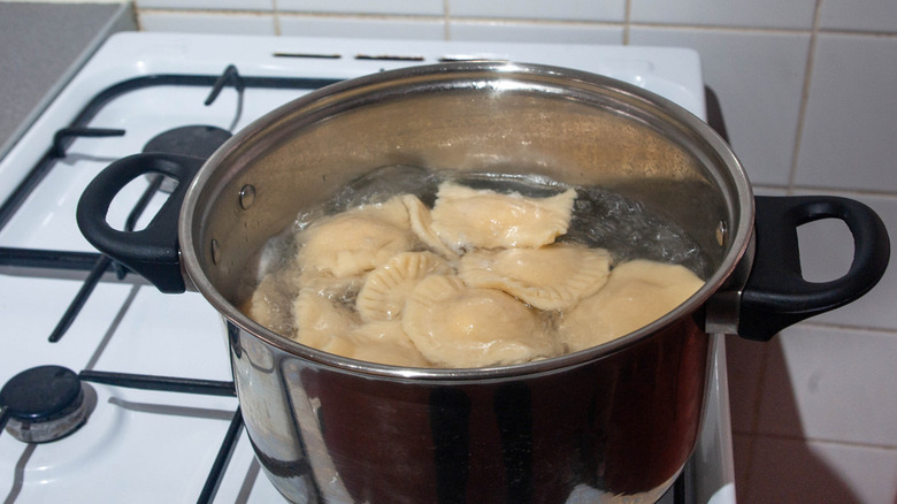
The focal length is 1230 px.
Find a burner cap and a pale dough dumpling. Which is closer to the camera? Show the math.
Burner cap: at (189, 140), depth ≈ 79.4 cm
Pale dough dumpling: at (473, 326), depth ≈ 60.1 cm
Compare the depths: 60.1 < 79.4
Closer to the camera: pale dough dumpling
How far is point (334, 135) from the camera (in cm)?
68.6
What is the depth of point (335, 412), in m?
0.52
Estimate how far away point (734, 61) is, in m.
0.85
